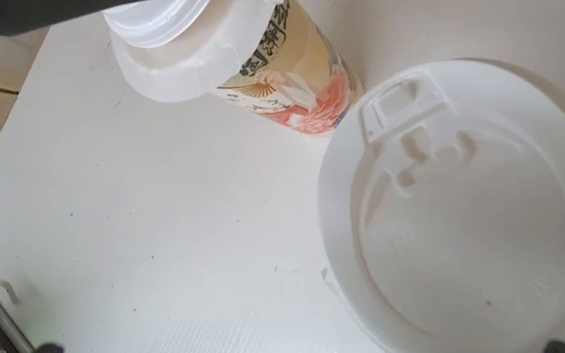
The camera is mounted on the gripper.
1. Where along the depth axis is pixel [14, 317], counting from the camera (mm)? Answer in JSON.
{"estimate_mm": 535}
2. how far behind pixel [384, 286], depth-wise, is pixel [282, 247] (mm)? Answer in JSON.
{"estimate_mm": 228}
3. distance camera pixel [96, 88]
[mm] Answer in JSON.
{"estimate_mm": 548}
